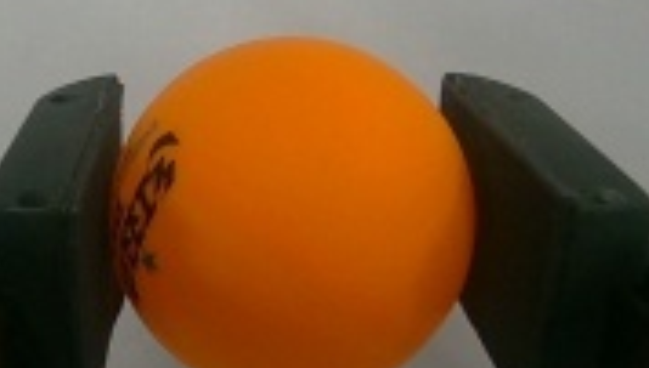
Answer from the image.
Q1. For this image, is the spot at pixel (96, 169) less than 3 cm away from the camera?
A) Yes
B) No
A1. B)

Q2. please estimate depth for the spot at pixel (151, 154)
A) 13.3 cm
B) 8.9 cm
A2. B)

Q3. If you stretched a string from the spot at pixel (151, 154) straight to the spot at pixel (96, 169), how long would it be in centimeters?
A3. 0.6 cm

